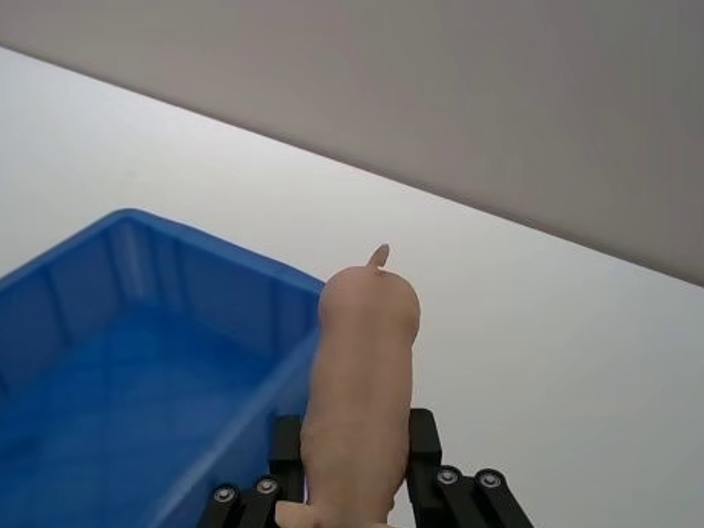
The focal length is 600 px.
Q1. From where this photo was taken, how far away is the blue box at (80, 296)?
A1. It's roughly 37.0 centimeters from the lens.

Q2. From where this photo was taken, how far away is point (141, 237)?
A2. It's roughly 38.9 centimeters from the lens.

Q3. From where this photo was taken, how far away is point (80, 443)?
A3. It's roughly 32.3 centimeters from the lens.

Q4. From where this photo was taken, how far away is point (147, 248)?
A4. It's roughly 39.1 centimeters from the lens.

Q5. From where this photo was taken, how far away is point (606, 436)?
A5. It's roughly 35.6 centimeters from the lens.

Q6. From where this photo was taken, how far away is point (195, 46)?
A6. It's roughly 66.0 centimeters from the lens.

